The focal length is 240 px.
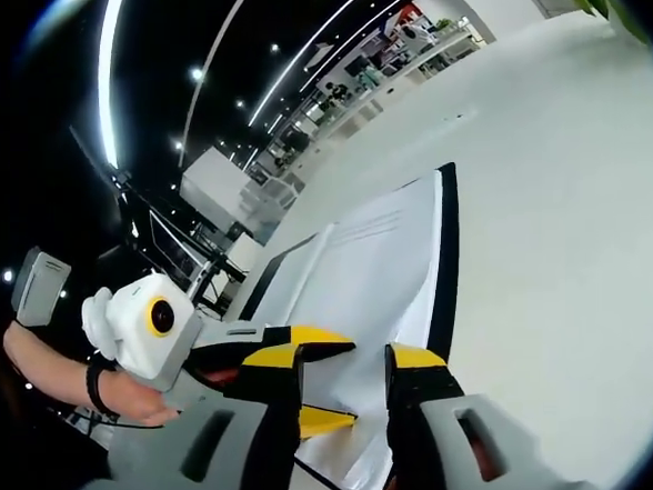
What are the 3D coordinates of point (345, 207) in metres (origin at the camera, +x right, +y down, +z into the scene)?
(0.034, -0.067, 0.413)

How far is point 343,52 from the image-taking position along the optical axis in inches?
163.13

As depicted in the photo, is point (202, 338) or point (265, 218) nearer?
point (202, 338)

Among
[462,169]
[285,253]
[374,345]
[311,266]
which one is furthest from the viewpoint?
[285,253]

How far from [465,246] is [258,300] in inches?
16.42

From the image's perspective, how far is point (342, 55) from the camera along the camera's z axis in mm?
4182

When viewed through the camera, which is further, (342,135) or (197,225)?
(197,225)

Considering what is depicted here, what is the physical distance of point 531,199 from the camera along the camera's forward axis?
11.9cm

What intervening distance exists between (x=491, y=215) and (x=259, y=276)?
549 mm

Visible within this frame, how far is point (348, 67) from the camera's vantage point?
4.23m

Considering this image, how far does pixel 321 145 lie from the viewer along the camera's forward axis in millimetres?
2562

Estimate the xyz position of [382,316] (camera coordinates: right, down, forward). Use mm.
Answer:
(41, 53, 165)

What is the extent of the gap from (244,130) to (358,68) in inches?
116.01

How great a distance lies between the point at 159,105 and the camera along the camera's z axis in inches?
88.08

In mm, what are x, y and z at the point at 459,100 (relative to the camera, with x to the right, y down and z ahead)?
(247, -276, 330)

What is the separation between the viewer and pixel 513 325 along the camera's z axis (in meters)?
0.09

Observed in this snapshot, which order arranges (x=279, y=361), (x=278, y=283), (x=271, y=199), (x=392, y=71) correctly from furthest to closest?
1. (x=271, y=199)
2. (x=392, y=71)
3. (x=278, y=283)
4. (x=279, y=361)

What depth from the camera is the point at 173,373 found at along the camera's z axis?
0.12 m

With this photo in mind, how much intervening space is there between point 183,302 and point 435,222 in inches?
8.33

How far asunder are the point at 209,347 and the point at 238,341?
2.5cm

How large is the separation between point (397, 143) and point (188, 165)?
5145 mm

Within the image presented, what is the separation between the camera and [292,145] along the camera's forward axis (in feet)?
15.38

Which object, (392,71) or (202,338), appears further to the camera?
(392,71)
